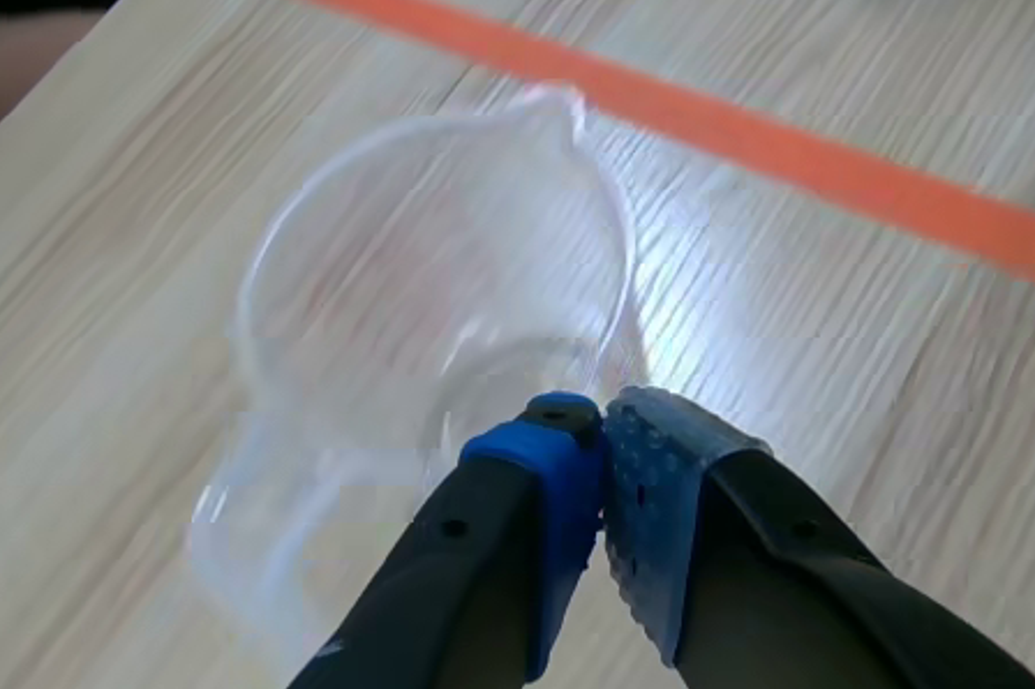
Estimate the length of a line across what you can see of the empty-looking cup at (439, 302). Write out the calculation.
True span ≈ 17.8 cm
Opposite edges: (195, 518), (597, 164)
Span in the image = √((597 - 195)² + (518 - 164)²) = 536 px
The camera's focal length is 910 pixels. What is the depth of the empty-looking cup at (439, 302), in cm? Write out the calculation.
Depth = focal length × true span / span in the image = 910 × 17.8 / 536 = 30.2 cm
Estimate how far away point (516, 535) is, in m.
0.09
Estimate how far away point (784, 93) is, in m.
0.31
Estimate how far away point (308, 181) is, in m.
0.34
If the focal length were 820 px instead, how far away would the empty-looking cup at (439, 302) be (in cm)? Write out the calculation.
Depth = focal length × true span / span in the image = 820 × 17.8 / 536 = 27.2 cm
